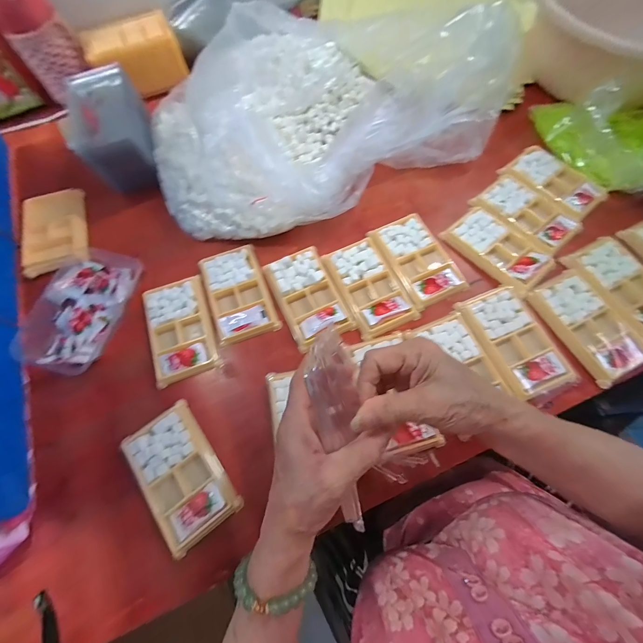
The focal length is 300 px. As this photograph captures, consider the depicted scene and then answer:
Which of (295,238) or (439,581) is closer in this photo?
(439,581)

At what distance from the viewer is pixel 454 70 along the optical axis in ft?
1.442

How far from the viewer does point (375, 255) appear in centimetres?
41.7

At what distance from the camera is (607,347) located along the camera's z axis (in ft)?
1.229

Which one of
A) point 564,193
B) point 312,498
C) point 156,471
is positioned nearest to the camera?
point 312,498

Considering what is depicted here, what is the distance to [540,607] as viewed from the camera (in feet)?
0.730

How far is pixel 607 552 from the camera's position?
0.225 meters

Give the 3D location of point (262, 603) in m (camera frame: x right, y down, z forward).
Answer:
(-0.041, 0.196, 0.210)

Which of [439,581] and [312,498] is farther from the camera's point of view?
[439,581]

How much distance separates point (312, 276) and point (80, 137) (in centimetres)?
36.8

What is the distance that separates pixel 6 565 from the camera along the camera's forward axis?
31.1cm

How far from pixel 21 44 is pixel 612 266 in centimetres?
93.6

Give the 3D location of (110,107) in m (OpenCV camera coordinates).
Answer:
(-0.298, -0.302, 0.426)

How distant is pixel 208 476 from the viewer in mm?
328

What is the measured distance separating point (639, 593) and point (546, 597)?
57 millimetres

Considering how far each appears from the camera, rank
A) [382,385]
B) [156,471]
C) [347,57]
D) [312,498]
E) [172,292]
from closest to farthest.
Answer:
[312,498]
[382,385]
[156,471]
[172,292]
[347,57]

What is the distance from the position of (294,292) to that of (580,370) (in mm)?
361

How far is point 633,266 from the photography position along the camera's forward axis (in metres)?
0.393

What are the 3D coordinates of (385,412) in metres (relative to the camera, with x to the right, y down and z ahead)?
(0.045, 0.063, 0.212)

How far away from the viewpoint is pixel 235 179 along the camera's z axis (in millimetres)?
408

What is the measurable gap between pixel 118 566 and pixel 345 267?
414 millimetres

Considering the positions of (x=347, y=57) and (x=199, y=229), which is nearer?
(x=199, y=229)

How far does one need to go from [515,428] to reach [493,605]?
13.7 centimetres
